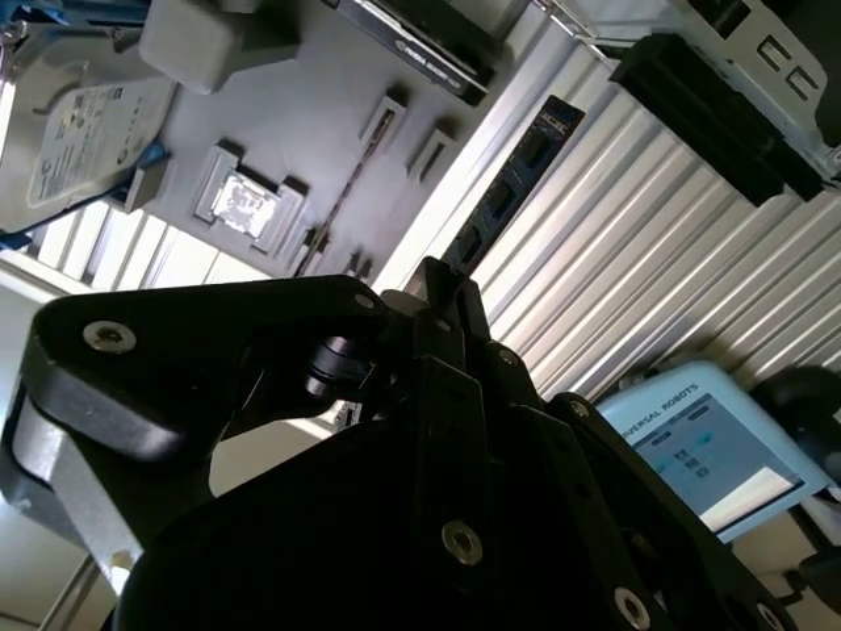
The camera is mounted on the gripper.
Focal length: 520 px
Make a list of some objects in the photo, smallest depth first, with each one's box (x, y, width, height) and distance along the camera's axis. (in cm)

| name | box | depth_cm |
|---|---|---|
| silver hard drive | [0, 22, 175, 211] | 23.4 |
| black graphics card | [325, 0, 176, 105] | 25.4 |
| silver CPU chip | [212, 171, 68, 70] | 34.6 |
| light blue tablet | [598, 362, 232, 180] | 44.2 |

